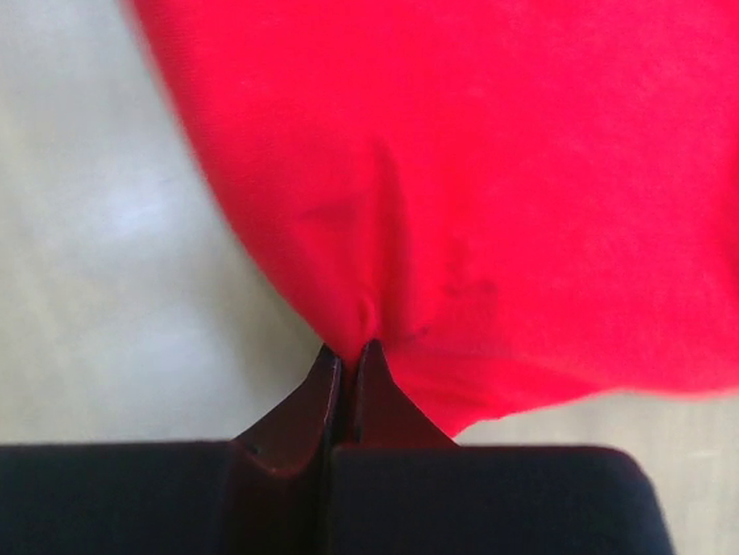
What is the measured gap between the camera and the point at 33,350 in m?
0.14

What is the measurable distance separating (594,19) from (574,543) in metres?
0.15

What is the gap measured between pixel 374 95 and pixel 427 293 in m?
0.06

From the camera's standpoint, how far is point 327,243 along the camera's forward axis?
0.465 ft

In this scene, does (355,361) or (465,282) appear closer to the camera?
(355,361)

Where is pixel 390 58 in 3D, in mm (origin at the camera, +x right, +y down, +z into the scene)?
(5, -56, 134)

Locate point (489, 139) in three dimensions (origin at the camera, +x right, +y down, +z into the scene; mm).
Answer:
(34, -39, 145)

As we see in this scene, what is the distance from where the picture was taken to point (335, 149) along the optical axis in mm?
136

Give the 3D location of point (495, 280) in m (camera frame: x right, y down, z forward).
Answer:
(0.038, 0.001, 0.153)

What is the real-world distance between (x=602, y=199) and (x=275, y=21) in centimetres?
10.5

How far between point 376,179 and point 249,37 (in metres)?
0.05

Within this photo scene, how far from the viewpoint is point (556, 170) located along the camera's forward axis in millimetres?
150

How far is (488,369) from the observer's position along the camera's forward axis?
0.16 m

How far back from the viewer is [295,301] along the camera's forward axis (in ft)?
0.48

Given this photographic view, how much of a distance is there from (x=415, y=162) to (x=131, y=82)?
0.243 feet

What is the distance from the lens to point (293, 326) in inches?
6.01

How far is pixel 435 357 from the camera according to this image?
0.16 meters

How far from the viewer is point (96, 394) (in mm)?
150

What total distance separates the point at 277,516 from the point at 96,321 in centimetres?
11.6

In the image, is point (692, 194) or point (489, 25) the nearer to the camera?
point (489, 25)
